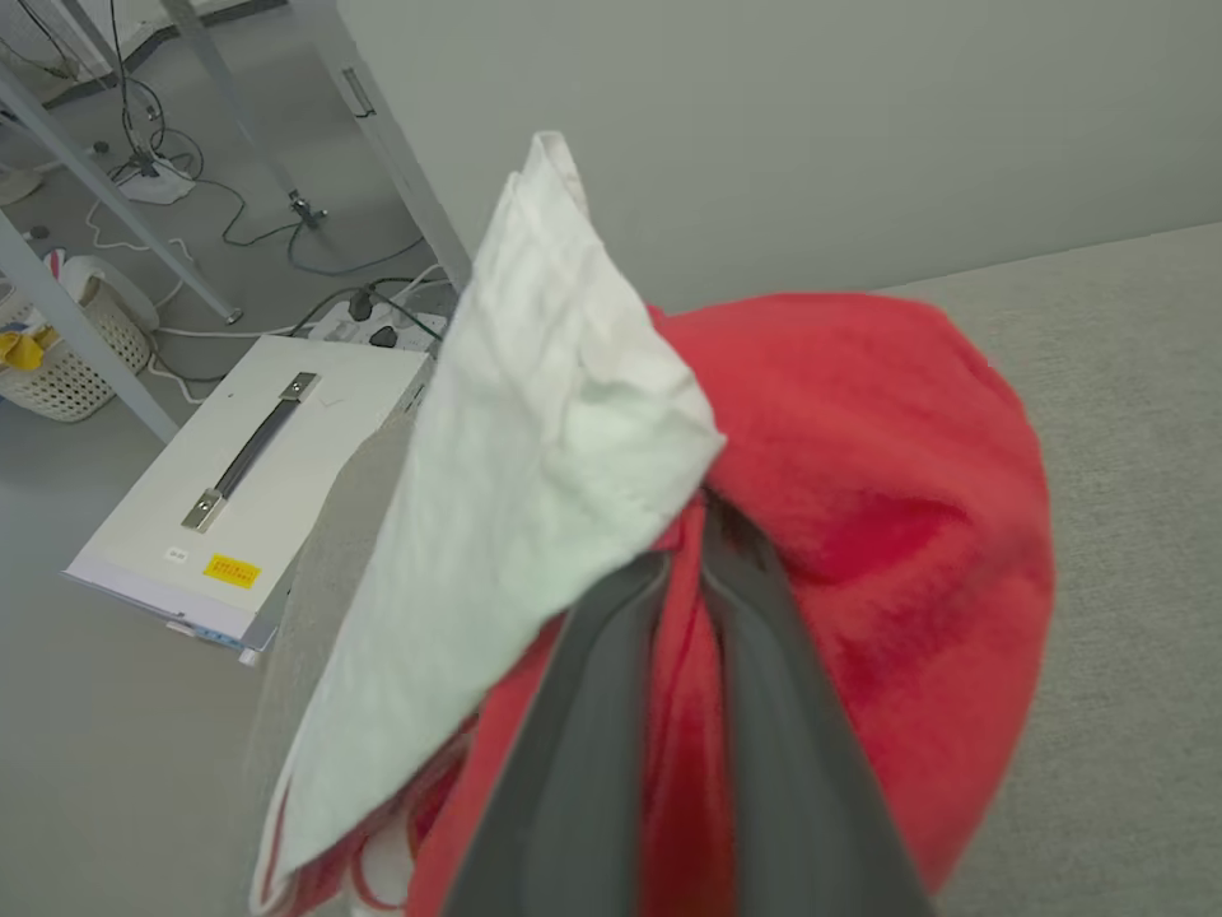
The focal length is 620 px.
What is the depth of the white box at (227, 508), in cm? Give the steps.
Physical size ≈ 29.8 cm
Endpoints: (161, 615), (332, 343)
Apparent size = sqrt((332 - 161)^2 + (615 - 343)^2) = 321 px
Distance = focal length * physical size / apparent size = 620 * 29.8 / 321 = 57.6 cm
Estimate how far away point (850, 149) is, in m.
0.46
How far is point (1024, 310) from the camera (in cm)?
29.2
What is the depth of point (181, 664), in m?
0.65
